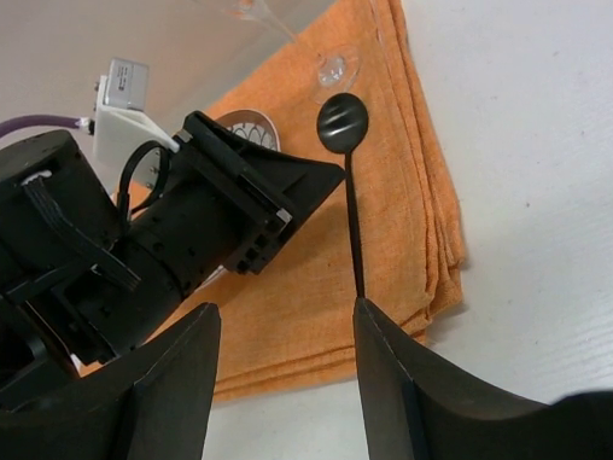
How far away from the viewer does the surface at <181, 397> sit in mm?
100
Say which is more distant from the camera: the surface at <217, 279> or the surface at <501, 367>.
surface at <217, 279>
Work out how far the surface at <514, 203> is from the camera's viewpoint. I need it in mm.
310
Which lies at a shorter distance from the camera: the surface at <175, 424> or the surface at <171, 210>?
surface at <175, 424>
